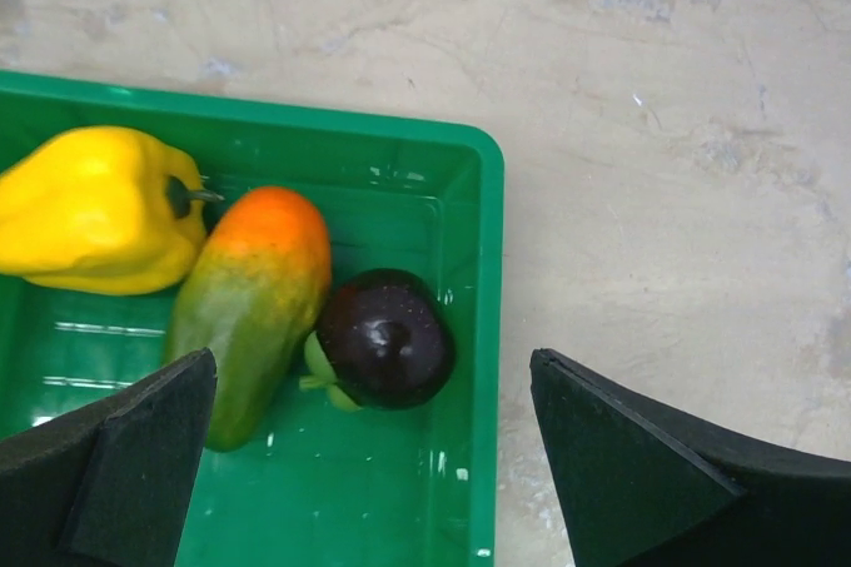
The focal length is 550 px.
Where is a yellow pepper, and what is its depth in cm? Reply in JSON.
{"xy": [91, 229], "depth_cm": 21.7}
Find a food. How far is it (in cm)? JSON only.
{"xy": [254, 288], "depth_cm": 23.1}
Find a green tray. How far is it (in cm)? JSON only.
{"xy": [361, 488], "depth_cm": 26.9}
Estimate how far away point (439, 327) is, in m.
0.234
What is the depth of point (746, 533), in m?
0.063
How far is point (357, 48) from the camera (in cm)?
32.7
